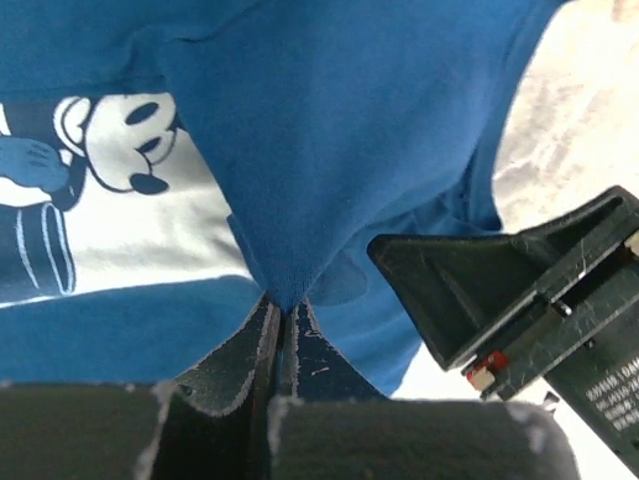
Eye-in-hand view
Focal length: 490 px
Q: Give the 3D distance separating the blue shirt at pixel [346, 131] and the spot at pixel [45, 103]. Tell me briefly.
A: It's about 0.113 m.
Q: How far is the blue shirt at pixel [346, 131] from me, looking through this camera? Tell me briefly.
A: Looks like 0.204 m.
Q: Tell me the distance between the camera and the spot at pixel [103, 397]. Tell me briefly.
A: About 0.033 m.
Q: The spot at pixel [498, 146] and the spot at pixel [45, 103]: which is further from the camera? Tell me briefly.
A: The spot at pixel [498, 146] is more distant.
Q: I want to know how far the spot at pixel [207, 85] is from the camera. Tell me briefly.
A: The depth is 0.183 m.
